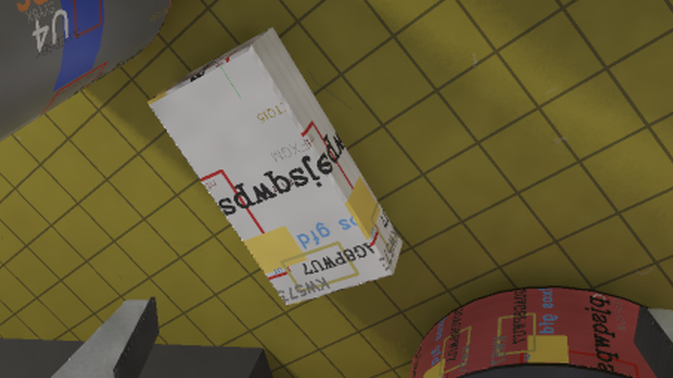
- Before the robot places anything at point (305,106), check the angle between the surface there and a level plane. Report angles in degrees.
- 90°
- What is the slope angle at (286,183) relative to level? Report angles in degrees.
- 0°
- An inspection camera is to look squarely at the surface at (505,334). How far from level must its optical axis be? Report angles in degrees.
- 0°
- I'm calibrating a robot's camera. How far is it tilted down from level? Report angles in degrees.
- 55°
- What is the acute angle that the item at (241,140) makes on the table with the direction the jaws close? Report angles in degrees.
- 59°
